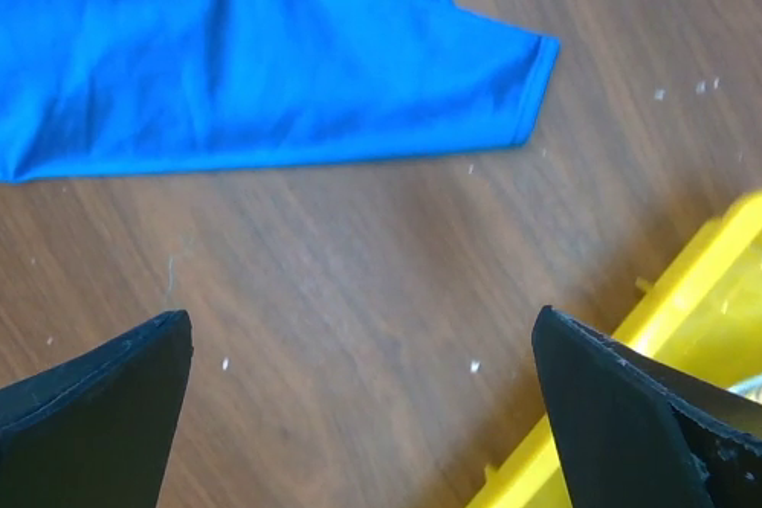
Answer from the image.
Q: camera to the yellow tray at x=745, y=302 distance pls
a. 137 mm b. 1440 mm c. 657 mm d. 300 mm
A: d
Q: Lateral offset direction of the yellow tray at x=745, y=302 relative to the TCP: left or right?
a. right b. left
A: a
